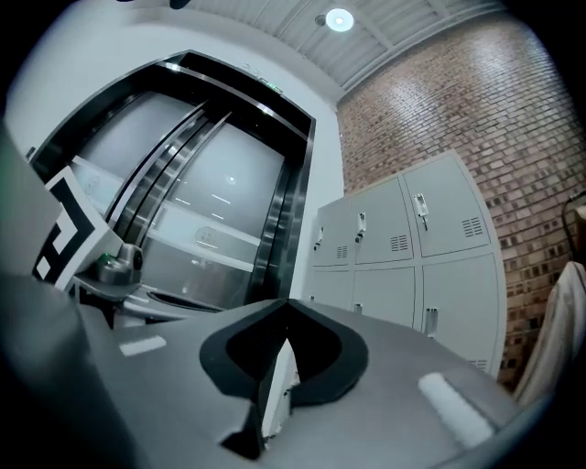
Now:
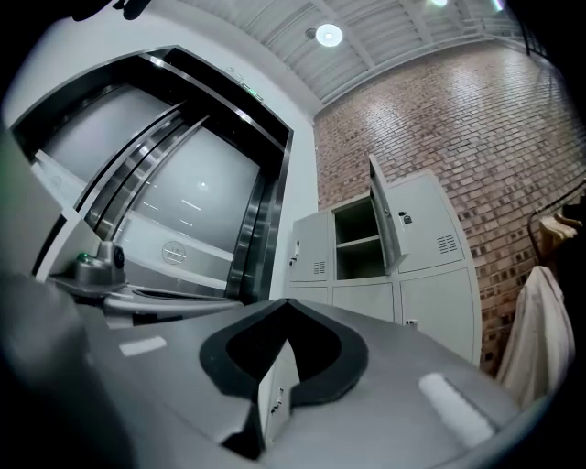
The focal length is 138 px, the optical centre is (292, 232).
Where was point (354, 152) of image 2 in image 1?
[380, 137]
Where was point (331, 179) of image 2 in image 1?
[357, 165]
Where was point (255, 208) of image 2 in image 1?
[279, 199]
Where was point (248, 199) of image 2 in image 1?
[273, 190]
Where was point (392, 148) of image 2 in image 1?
[418, 131]
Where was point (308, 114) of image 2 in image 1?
[330, 101]
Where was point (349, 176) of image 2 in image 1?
[375, 162]
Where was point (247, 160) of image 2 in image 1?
[272, 152]
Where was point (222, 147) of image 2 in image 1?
[246, 141]
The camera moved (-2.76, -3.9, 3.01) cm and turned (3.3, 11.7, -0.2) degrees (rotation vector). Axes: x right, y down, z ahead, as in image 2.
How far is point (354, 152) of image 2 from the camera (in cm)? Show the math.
Same point in image 1: (380, 137)
Lens distortion: too large to triangulate
Depth by eye: about 146.4 cm
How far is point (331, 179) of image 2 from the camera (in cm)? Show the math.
Same point in image 1: (357, 165)
Lens distortion: too large to triangulate
Depth by eye: about 156.4 cm
